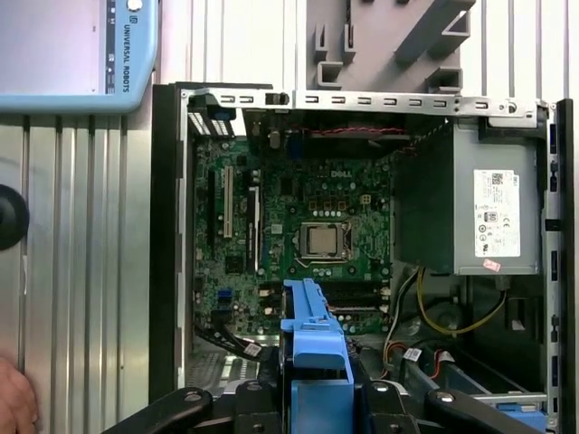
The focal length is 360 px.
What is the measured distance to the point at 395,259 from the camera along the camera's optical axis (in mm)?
467

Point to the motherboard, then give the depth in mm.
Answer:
(303,190), 448 mm

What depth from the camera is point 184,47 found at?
456 millimetres

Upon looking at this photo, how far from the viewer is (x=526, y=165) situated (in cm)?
31.9

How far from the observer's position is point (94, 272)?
1.469 ft

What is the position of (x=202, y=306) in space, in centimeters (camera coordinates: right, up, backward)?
(-10.4, -10.3, -43.4)

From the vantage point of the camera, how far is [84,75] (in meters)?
0.417

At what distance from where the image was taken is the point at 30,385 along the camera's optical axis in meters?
0.437

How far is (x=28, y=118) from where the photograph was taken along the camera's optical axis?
444mm

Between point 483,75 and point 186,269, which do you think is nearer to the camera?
point 186,269

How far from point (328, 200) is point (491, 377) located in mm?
260

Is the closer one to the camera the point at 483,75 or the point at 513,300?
the point at 513,300

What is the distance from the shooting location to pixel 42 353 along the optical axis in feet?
1.450

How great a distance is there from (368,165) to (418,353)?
0.229m

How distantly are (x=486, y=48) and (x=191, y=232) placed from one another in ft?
1.515

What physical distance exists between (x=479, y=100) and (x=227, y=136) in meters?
0.274

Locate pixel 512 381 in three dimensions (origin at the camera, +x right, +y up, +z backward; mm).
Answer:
(234, -166, -370)

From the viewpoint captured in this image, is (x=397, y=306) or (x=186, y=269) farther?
(x=397, y=306)
